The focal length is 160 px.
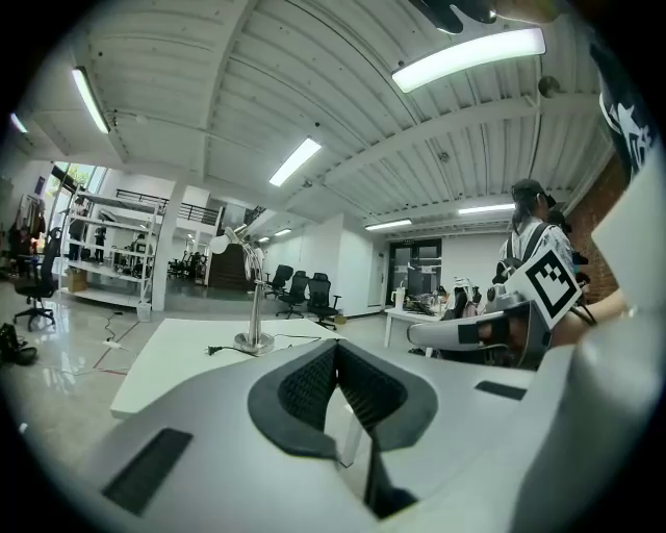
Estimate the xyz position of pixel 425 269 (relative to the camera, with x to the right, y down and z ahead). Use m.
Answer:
(2.948, 0.145, 4.716)

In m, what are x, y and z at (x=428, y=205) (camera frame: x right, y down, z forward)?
(2.115, -1.342, 3.131)

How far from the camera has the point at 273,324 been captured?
80.1 cm

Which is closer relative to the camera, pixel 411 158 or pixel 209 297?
pixel 411 158

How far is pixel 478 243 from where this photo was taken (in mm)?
3592

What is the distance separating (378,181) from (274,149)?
1.863 m

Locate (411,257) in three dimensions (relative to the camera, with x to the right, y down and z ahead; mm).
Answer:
(2642, -243, 5086)

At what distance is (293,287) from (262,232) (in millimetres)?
3472

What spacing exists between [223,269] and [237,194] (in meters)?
3.000

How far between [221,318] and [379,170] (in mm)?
4008

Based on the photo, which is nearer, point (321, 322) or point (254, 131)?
point (254, 131)

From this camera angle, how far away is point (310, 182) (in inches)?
92.68

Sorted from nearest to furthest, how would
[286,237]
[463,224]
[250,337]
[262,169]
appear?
[250,337]
[262,169]
[463,224]
[286,237]

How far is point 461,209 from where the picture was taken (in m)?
2.422

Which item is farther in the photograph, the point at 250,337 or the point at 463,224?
the point at 463,224

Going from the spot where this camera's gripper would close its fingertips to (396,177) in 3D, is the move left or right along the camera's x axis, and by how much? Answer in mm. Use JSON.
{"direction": "right", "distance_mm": 1064}

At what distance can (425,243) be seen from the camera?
4826 mm

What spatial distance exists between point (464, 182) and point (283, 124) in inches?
118.64

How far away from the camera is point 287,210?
3843 millimetres

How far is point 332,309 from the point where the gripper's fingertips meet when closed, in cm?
306.1

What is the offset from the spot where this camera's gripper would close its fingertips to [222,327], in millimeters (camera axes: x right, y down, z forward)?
(-529, 238, 497)

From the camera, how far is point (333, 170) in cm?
240.4

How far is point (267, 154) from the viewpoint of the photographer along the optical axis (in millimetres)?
2109

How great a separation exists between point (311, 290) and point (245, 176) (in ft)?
8.984

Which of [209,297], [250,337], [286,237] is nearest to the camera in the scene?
[250,337]

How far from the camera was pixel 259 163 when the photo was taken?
2331mm

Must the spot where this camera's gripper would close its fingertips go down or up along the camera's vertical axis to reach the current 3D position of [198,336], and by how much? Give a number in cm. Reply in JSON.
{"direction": "down", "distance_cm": 22.3}
